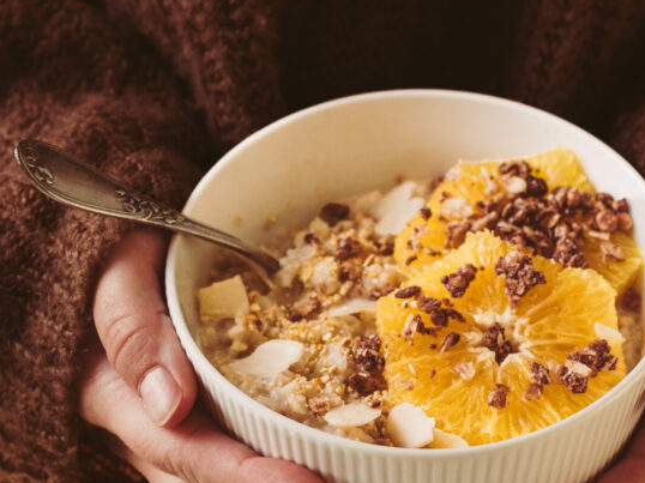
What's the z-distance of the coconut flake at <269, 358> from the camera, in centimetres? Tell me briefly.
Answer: The range from the camera to the coconut flake at <269, 358> is 39.1 cm.
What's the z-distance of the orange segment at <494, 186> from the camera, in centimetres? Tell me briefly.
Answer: The range from the camera to the orange segment at <494, 186> is 42.9 cm.
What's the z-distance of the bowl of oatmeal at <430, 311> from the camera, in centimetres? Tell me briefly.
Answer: The range from the camera to the bowl of oatmeal at <430, 311> is 39.1 cm.
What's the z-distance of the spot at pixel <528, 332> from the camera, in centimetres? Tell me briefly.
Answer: The range from the camera to the spot at pixel <528, 332> is 39.1 cm.
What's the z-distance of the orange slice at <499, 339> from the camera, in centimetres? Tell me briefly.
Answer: The range from the camera to the orange slice at <499, 339> is 38.9 cm.
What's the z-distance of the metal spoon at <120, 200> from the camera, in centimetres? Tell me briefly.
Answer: The range from the camera to the metal spoon at <120, 200> is 40.2 cm.
